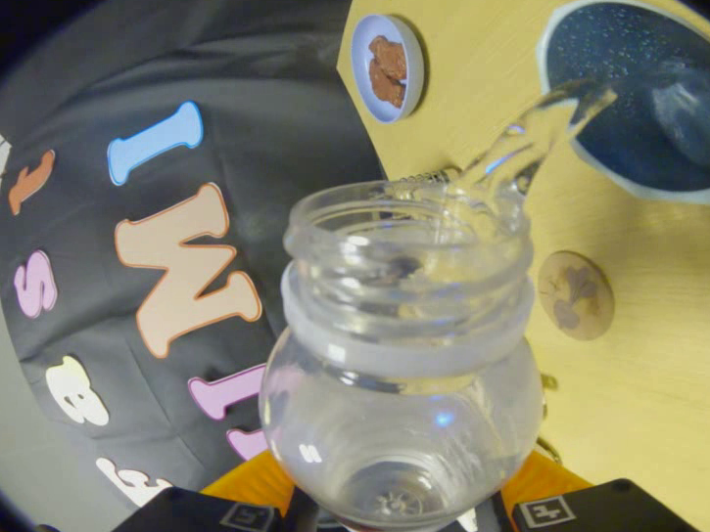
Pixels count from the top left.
At what distance from the camera does point x=561, y=489 appear, in mm? Format: JSON -> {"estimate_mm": 59}
How do point x=207, y=248 and point x=306, y=447 compare, which is closer to the camera? Format: JSON -> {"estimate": "point x=306, y=447"}
Which has the larger depth value, point x=207, y=255 or point x=598, y=428? Format: JSON -> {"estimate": "point x=207, y=255"}
Compute the depth of point x=357, y=179 in camera coordinates. Use mm. Format: JSON -> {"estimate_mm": 672}
Compute the depth of point x=151, y=219 in camera coordinates. Use mm. Format: JSON -> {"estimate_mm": 644}
